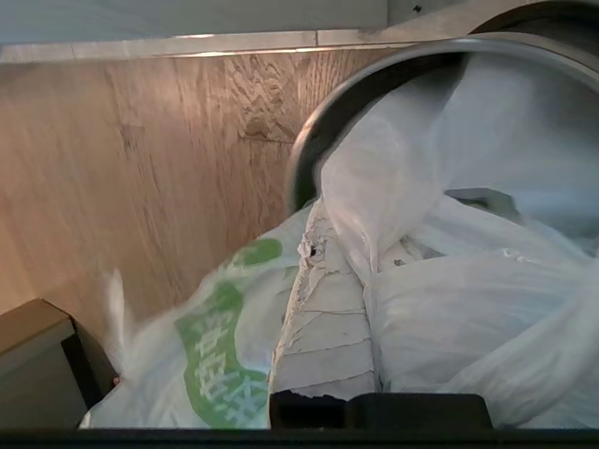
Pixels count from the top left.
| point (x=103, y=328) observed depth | 56 inches. |
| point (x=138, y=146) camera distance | 34 inches. |
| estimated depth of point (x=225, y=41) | 24 inches. |
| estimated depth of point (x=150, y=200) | 36 inches. |
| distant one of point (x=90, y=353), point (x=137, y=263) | Point (x=90, y=353). |
